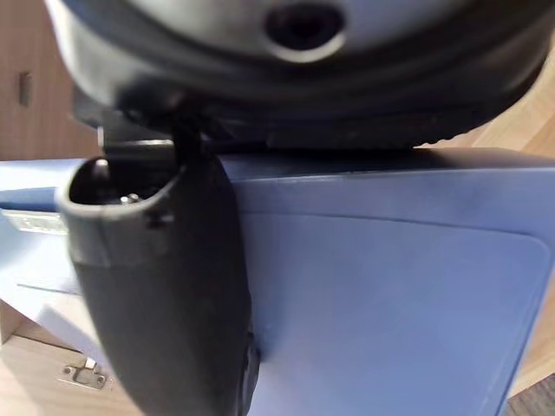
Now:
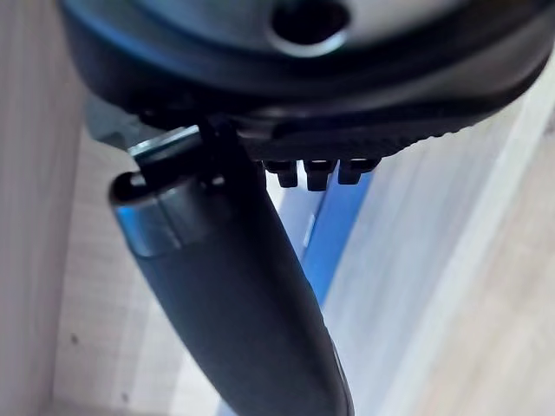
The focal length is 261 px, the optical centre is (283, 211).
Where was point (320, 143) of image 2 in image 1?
on the gripper
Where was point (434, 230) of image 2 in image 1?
hidden
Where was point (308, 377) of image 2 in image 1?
on the gripper
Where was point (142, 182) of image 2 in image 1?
on the gripper
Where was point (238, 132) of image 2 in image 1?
on the gripper
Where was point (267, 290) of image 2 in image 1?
on the gripper
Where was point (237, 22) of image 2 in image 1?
on the gripper
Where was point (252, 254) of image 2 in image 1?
on the gripper
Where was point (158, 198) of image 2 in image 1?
on the gripper
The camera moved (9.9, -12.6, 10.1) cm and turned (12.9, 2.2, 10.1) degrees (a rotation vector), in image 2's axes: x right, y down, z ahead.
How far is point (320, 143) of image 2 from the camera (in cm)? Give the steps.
Match in image 1: it moves with the camera, so can't triangulate
Estimated depth ≈ 6.6 cm
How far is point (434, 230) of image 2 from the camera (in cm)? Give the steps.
Match in image 1: hidden, so can't triangulate
Estimated depth ≈ 15.9 cm
